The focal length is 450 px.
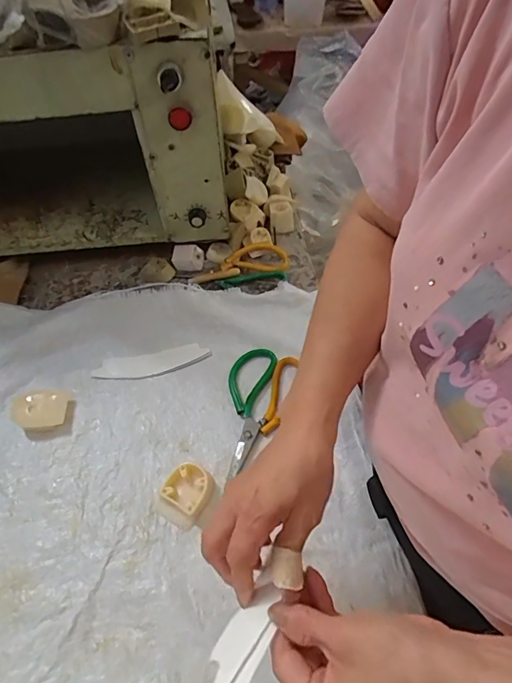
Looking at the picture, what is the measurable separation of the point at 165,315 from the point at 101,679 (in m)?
0.406

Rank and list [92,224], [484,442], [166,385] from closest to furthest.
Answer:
[484,442], [166,385], [92,224]

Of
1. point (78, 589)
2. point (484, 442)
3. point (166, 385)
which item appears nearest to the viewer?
point (484, 442)

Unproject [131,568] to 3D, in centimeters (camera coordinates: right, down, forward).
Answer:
(-12.6, 22.8, 45.6)

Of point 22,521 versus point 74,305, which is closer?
point 22,521

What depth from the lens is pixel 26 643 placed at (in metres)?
0.425

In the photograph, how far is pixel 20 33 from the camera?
1.394 feet

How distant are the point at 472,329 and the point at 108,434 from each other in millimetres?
456

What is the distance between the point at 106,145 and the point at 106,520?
68.2 centimetres

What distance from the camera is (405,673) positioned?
25.4cm

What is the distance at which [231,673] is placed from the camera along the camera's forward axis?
10.83 inches

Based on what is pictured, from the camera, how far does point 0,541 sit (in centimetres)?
47.7

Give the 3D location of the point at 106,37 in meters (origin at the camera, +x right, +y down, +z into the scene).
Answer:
(-0.160, -0.326, 0.456)

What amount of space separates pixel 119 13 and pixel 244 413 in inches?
18.42

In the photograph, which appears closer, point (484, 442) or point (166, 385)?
point (484, 442)

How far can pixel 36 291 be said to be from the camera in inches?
27.09

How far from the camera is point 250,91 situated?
8.062 feet

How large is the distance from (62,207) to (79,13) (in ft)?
1.131

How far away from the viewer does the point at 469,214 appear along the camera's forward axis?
0.682 ft

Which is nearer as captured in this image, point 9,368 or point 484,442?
point 484,442

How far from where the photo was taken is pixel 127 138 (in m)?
0.841

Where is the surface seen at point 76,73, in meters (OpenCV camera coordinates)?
(-0.199, -0.297, 0.472)

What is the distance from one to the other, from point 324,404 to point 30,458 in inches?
15.25
